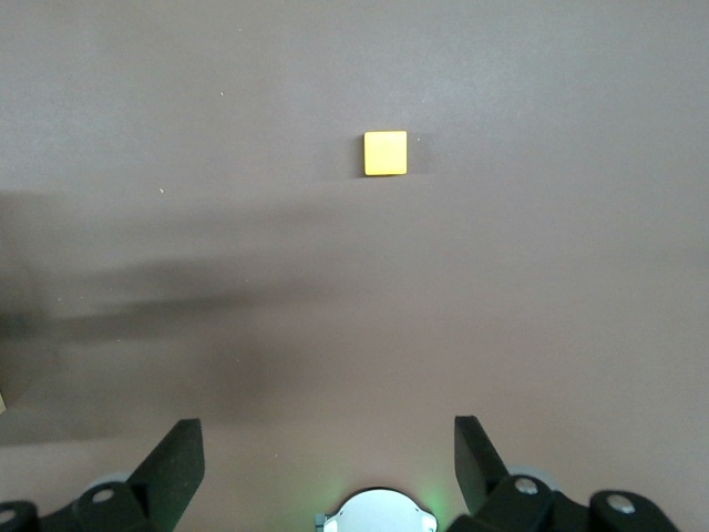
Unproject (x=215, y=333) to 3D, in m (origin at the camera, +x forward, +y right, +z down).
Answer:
(0.623, -0.206, 0.095)

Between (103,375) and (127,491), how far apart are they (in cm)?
63.9

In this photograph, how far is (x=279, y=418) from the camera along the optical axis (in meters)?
0.662

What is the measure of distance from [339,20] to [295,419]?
55.8 centimetres

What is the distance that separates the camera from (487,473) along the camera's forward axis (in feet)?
0.375

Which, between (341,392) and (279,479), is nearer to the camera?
(341,392)

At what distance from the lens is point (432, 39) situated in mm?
515

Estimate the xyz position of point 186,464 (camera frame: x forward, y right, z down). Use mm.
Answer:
(137, -55, 63)

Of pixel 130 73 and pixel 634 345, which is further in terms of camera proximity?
pixel 634 345

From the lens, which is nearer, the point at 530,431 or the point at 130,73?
the point at 130,73

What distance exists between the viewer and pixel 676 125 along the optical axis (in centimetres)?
54.0

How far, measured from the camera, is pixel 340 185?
0.564m

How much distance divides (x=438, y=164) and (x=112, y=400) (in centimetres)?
59.9

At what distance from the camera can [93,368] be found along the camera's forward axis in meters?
0.641

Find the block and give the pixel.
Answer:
(384, 153)

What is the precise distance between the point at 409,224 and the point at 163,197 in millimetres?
331

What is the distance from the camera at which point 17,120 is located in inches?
21.37

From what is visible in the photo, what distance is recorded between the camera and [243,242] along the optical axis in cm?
58.6
